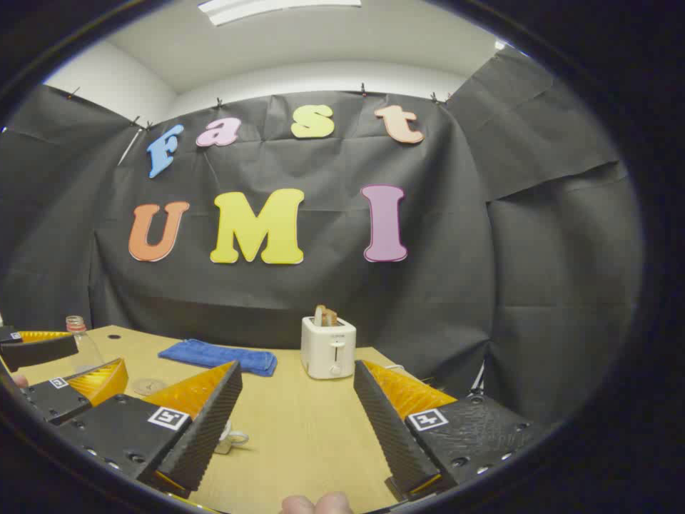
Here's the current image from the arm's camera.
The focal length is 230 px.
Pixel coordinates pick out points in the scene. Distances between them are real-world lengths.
Distance (pixel [161, 184], pixel [247, 410]):
112.8 cm
closer to viewer pixel [247, 410] vs pixel [351, 394]:
pixel [247, 410]
estimated depth of pixel [375, 305]:
77.0 cm
pixel [169, 110] depth estimate:
94.4 cm
pixel [153, 238] observed depth:
72.4 cm
measured distance pixel [351, 394] to pixel [153, 238]:
99.9 cm
measured depth of pixel [315, 290]:
74.5 cm
pixel [161, 184] range from camera:
79.1 cm
